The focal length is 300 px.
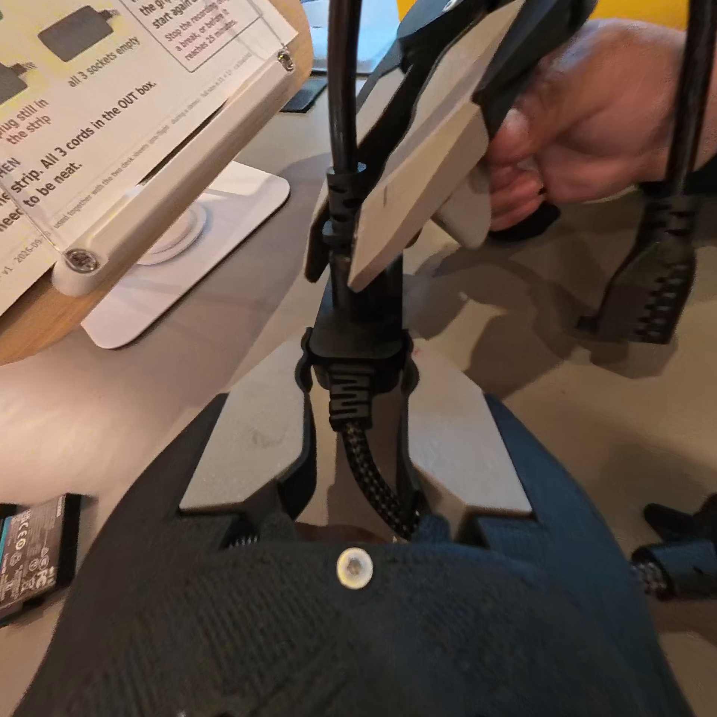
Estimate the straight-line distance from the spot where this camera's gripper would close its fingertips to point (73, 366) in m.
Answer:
0.257

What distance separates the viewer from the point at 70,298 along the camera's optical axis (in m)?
0.157

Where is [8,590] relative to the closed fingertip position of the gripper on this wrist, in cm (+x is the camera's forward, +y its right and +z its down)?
(0.9, -18.7, 13.9)

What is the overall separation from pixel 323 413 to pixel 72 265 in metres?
0.142

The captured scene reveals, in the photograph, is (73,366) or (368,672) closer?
(368,672)

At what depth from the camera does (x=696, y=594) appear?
8.8 cm

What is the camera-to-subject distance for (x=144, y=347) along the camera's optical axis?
0.242 metres

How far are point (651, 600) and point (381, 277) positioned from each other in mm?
160

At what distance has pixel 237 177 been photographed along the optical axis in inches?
12.73

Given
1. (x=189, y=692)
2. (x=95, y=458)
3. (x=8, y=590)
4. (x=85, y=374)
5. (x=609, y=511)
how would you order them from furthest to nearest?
(x=85, y=374) > (x=95, y=458) > (x=8, y=590) > (x=609, y=511) > (x=189, y=692)

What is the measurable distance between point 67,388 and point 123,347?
0.051 meters

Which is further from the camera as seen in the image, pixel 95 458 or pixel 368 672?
pixel 95 458

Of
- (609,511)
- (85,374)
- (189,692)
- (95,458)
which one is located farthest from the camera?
(85,374)

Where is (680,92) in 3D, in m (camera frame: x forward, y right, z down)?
(0.117, 0.125, -0.103)

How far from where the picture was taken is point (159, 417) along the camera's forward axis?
0.678ft

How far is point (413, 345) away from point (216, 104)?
0.672 feet

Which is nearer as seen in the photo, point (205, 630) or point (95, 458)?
point (205, 630)

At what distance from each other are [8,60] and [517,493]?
268 mm

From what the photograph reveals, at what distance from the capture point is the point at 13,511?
0.197 metres

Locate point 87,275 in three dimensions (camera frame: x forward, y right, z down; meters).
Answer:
(0.146, -0.131, -0.040)

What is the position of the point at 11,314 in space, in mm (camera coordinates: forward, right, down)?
(142, -164, -21)

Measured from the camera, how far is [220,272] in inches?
10.35

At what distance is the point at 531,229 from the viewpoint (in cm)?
19.3

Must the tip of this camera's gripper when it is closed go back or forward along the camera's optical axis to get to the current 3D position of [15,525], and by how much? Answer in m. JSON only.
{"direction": "forward", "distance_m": 0.025}

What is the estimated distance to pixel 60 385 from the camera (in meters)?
0.243

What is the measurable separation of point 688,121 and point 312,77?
449 mm

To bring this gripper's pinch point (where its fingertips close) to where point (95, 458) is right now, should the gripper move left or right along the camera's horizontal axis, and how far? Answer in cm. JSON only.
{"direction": "left", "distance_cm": 17.7}
